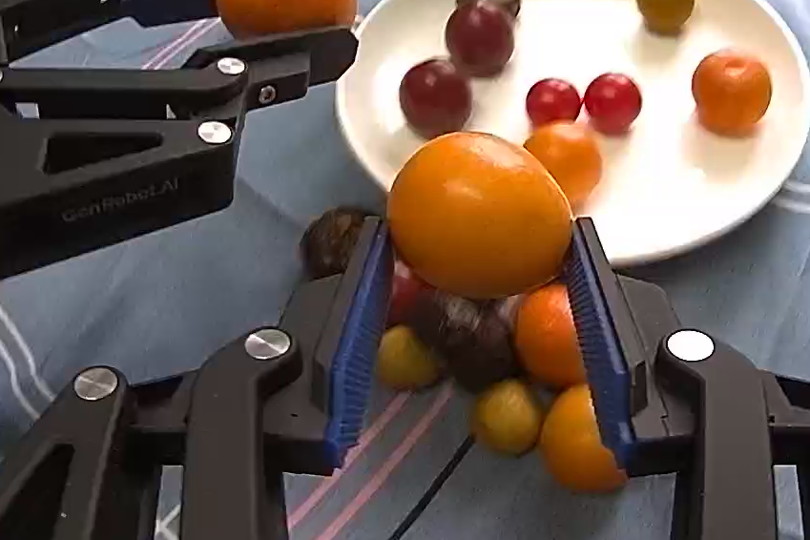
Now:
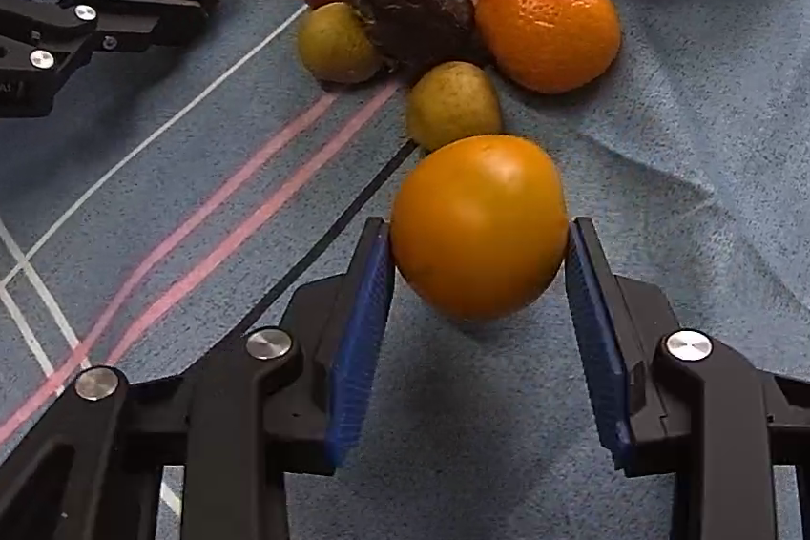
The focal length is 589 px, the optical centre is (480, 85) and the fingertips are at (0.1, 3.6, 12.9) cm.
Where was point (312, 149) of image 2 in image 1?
[394, 443]
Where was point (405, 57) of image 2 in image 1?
[462, 378]
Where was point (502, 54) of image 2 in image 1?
[538, 373]
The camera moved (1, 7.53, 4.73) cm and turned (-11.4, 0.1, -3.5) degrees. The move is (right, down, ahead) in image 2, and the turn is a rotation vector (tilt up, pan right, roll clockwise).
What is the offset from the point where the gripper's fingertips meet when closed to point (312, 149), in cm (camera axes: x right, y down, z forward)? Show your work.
Same point in image 1: (394, 443)
Lens distortion: too large to triangulate
Estimated depth ≈ 17.3 cm
Right of the camera ≈ -5.1 cm
Down from the camera ≈ 1.9 cm
From the fingertips = (right, down, depth) - fingertips = (-5.1, 1.9, 17.3) - (0.1, 3.6, 12.9) = (-5.2, -1.7, 4.4) cm
Between the fingers? no
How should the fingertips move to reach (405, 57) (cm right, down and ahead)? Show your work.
Same point in image 1: (462, 378)
Lens distortion: too large to triangulate
Estimated depth ≈ 16.8 cm
Right of the camera = (x - centre x) · depth / focal length = (405 - 480) · 16.8 / 589 = -2.1 cm
Down from the camera = (y - centre y) · depth / focal length = (57 - 85) · 16.8 / 589 = -0.8 cm
From the fingertips = (right, down, depth) - fingertips = (-2.1, -0.8, 16.8) - (0.1, 3.6, 12.9) = (-2.2, -4.4, 3.9) cm
Between the fingers? no
